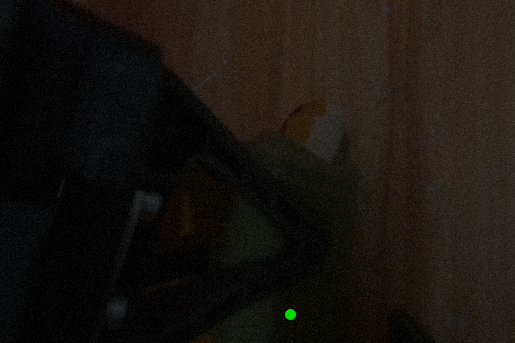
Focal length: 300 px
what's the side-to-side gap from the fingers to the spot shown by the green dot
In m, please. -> Right by 0.012 m
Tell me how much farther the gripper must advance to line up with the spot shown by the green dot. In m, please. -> 0.005 m
